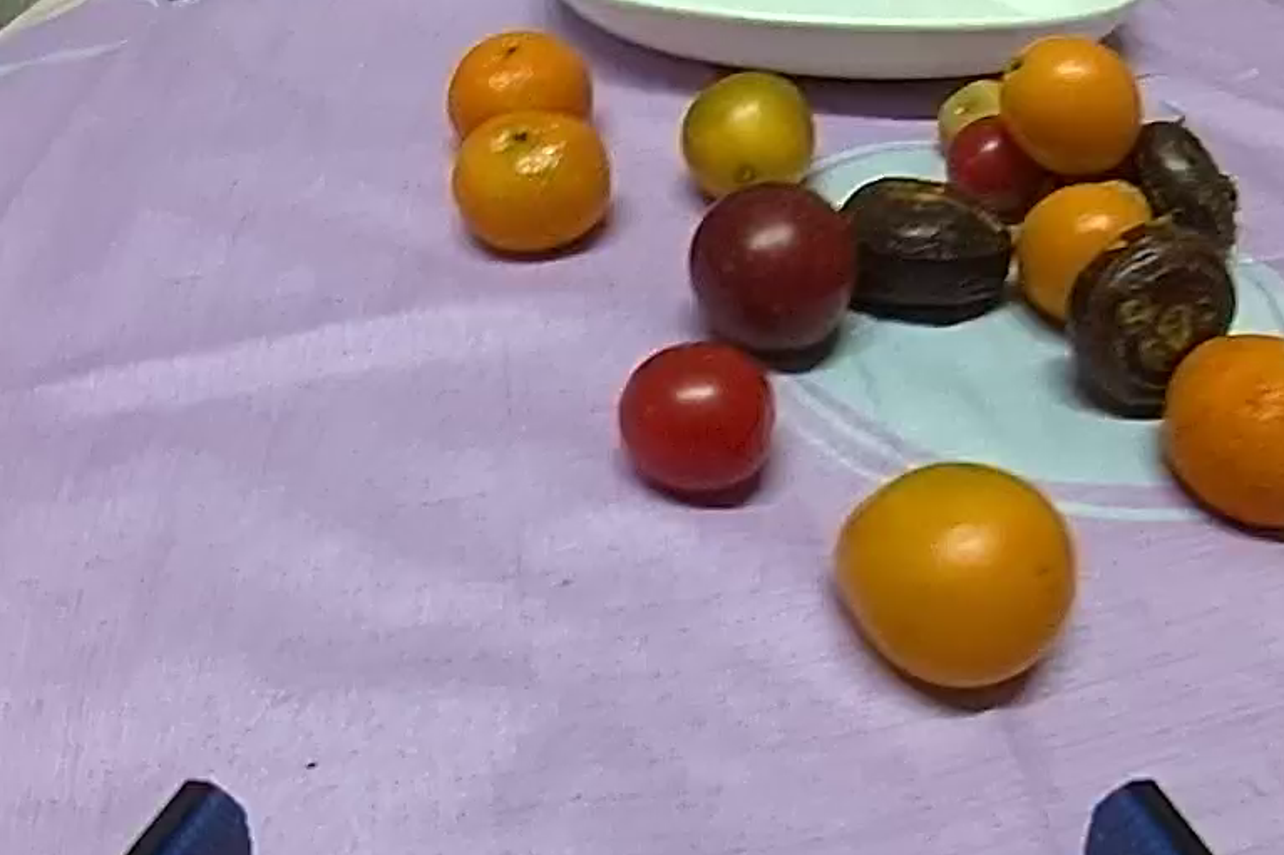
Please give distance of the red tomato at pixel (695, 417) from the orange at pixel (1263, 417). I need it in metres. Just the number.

0.111

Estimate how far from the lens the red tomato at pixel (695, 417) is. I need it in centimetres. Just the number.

19.3

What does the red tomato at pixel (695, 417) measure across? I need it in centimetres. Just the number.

3.0

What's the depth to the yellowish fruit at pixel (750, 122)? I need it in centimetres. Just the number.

26.5

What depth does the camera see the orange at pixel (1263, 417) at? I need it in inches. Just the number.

6.8

